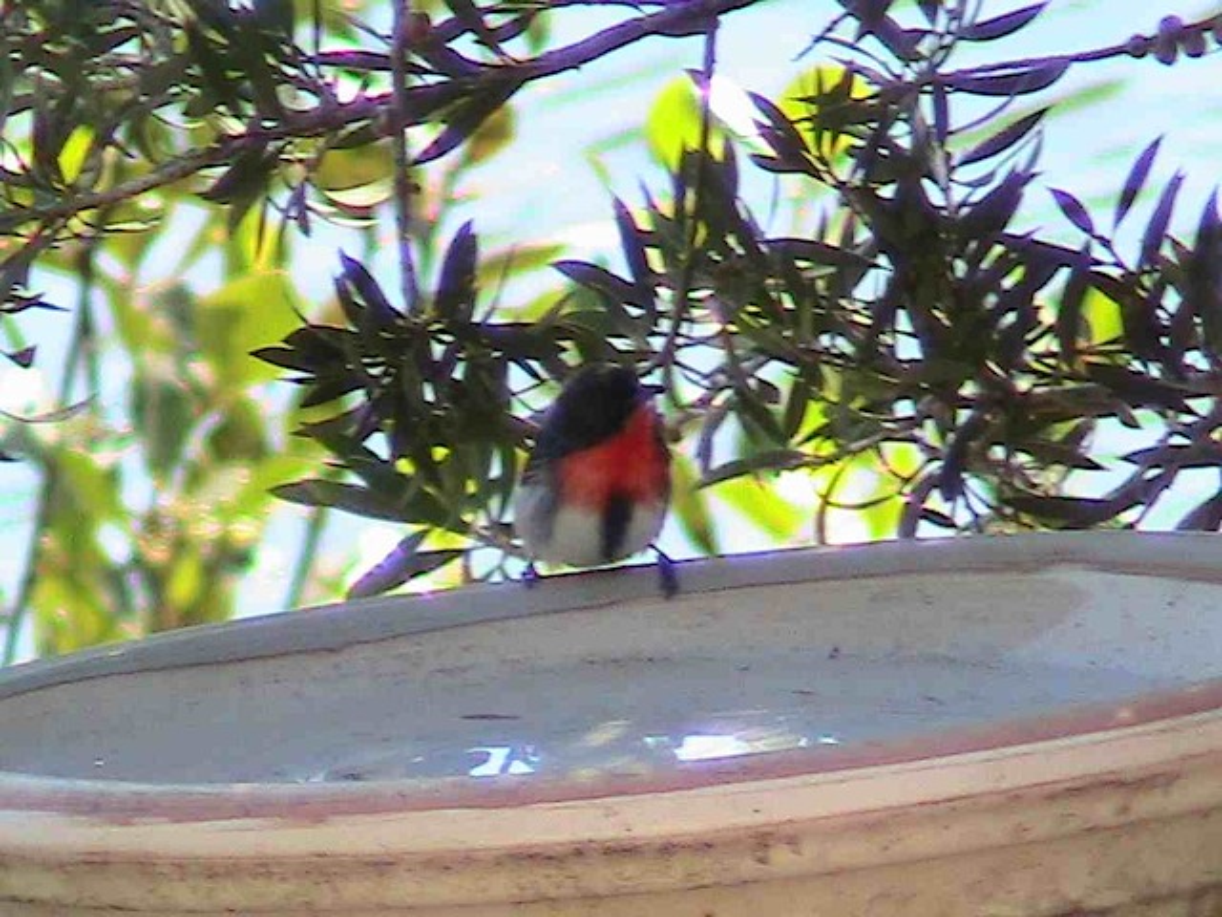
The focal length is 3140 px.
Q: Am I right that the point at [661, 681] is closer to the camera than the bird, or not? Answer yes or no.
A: Yes.
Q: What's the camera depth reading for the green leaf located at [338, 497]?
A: 38.1 in.
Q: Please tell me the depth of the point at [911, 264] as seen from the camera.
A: 36.6 in.
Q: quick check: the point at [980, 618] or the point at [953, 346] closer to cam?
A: The point at [980, 618].
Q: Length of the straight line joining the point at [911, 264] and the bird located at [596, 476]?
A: 6.6 in.
